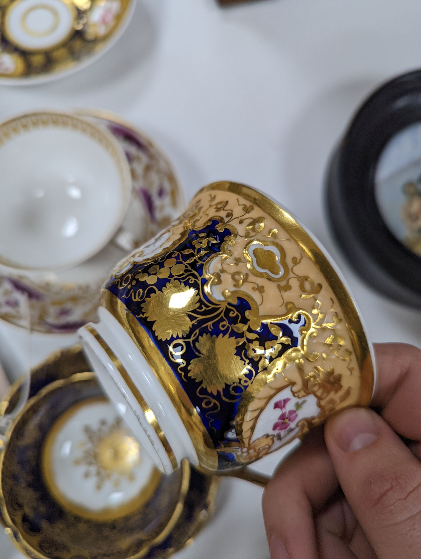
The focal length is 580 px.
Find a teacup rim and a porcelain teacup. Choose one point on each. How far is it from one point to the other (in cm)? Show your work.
Teacup rim: at (314, 256), depth ≈ 16.5 cm
Porcelain teacup: at (229, 334), depth ≈ 16.2 cm
Difference in the image plane ≈ 3.2 cm
Depth difference = 16.5 - 16.2 = 0.3 cm
Total distance = √(difference in the image plane² + depth difference²) = √(3.2² + 0.3²) = 3.2 cm
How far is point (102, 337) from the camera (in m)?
0.170
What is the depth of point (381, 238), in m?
0.229
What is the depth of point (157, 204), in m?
0.246
